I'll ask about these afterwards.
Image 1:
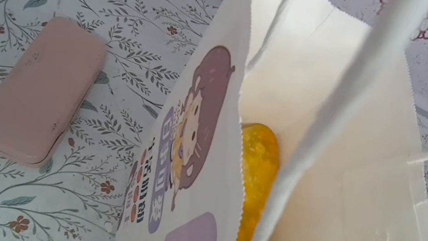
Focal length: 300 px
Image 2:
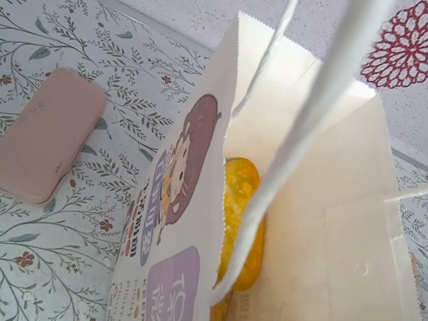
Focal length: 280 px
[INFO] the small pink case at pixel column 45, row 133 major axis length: 16.4 centimetres
